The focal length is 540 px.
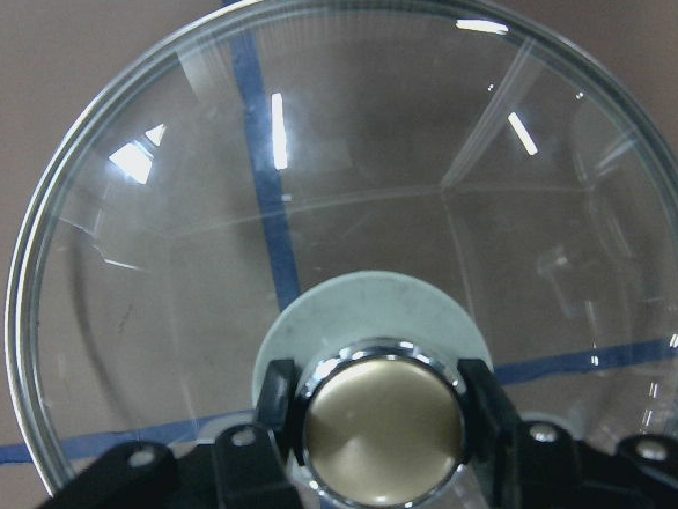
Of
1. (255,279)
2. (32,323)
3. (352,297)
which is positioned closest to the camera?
(352,297)

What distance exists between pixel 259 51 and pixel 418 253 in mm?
93

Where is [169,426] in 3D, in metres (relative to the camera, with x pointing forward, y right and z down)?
(0.225, -0.071, 0.072)

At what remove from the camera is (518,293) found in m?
0.220

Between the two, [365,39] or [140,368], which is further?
[140,368]

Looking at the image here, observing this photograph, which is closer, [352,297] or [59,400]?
[352,297]

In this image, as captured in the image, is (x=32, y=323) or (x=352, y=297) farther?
(x=32, y=323)

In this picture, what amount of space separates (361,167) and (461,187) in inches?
1.51

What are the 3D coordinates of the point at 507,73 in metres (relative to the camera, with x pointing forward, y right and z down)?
(0.185, 0.057, -0.062)

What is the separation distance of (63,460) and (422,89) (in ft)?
0.580

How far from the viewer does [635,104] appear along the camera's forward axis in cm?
17.3

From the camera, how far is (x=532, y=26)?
171mm

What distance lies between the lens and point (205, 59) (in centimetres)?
18.1

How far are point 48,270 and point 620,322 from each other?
22.3 centimetres

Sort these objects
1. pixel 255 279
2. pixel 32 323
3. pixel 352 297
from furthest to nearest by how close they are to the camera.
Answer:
pixel 255 279 > pixel 32 323 > pixel 352 297

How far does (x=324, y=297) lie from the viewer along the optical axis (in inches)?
5.78

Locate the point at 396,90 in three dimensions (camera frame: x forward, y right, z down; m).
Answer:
(0.189, 0.020, -0.057)

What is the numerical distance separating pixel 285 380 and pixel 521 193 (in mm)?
120

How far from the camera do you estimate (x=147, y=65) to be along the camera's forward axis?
0.591 ft

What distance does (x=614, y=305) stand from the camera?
0.220 meters

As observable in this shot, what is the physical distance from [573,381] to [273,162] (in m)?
0.154

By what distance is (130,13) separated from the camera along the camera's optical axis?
0.195 meters

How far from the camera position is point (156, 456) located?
0.333 feet
